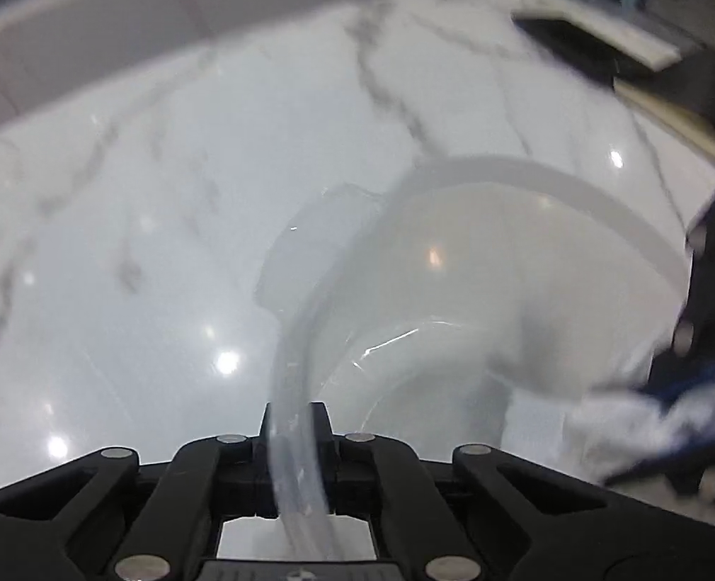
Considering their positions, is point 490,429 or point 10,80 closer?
point 490,429

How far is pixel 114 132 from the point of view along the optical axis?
0.363 m

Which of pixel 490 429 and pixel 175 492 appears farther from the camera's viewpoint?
pixel 490 429

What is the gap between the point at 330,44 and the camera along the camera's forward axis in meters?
0.452

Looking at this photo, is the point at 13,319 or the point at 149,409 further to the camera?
the point at 13,319

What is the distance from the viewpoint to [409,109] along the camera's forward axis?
0.368 metres

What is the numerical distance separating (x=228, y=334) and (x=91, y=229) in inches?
4.95

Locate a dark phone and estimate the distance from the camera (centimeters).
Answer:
[572,45], 42.7 centimeters

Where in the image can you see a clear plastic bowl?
(487, 272)

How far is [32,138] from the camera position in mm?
369

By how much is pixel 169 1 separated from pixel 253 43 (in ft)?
3.069

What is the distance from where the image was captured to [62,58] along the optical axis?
1.076 metres

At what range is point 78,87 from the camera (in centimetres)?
115.1

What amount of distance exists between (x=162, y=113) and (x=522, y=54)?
12.79 inches

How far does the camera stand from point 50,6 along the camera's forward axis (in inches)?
38.37

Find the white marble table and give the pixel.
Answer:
[76, 258]

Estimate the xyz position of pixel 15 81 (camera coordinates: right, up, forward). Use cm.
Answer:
(-83.2, 52.5, 103.4)

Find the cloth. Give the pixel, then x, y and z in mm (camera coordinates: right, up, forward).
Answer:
(636, 428), at (80, -38, 132)

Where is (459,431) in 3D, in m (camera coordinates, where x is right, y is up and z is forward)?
(0.040, -0.054, 0.196)

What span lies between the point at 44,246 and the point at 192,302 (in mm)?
118

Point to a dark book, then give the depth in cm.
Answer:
(713, 95), 36.5 cm

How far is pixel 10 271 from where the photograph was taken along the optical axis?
0.879 feet
